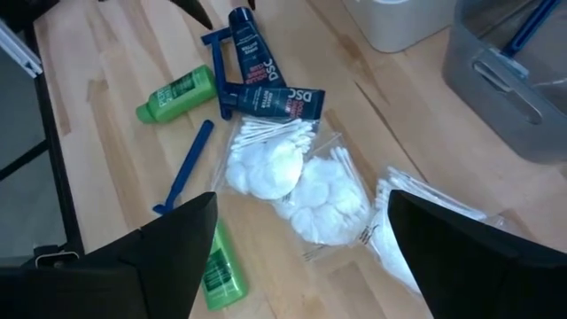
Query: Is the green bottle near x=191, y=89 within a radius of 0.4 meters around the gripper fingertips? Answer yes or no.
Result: Yes.
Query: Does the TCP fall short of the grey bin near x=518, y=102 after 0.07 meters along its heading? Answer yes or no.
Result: Yes.
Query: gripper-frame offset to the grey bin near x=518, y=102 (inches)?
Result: It's 5.8 inches to the right, 0.9 inches up and 3.7 inches forward.
